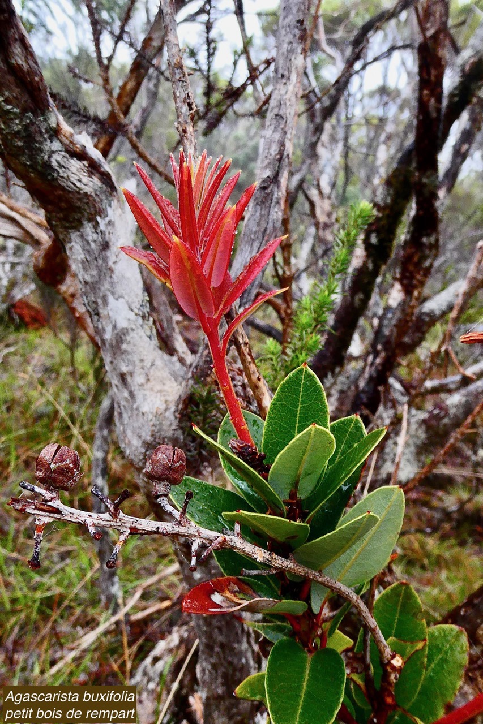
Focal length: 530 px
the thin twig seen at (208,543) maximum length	5.9 centimeters
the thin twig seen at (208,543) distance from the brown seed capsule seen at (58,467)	2.5 centimeters
